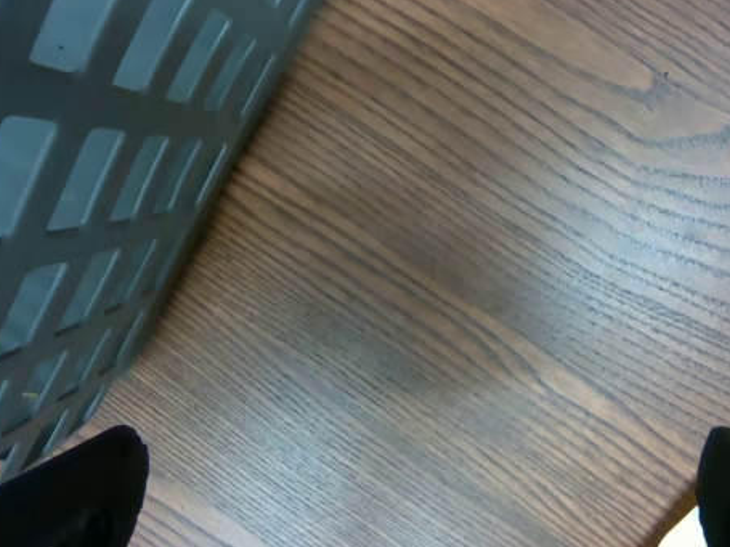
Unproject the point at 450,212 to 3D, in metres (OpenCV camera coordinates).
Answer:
(0.038, -0.027, 0.227)

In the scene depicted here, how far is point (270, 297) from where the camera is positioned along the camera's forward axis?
0.249 metres

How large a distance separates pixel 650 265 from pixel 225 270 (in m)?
0.191

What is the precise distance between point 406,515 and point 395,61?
21.0 cm

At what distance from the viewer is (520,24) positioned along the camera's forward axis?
21.2 centimetres

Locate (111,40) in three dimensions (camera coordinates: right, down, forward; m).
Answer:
(-0.049, -0.046, 0.106)

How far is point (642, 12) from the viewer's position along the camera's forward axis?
0.202m

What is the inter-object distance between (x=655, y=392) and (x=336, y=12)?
0.218m

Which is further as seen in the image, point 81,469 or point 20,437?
point 20,437

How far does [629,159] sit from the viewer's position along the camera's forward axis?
0.209 metres

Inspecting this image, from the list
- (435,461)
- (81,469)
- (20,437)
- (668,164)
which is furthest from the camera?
(435,461)

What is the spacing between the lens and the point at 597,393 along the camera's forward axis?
0.735 ft

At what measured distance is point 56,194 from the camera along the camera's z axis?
0.118m

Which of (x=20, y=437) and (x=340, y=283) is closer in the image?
(x=20, y=437)

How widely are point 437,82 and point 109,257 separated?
0.145 meters

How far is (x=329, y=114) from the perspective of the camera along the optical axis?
23.3 centimetres

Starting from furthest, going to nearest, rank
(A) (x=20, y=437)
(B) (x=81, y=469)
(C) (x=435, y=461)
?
(C) (x=435, y=461) → (A) (x=20, y=437) → (B) (x=81, y=469)

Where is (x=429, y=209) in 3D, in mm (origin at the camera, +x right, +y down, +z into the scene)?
(29, -28, 229)

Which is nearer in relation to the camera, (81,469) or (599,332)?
(81,469)

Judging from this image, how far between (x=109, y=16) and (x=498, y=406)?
20.3 centimetres

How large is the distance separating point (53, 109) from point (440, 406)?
18.9 cm

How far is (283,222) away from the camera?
0.798 ft

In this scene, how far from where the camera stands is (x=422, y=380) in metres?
0.240
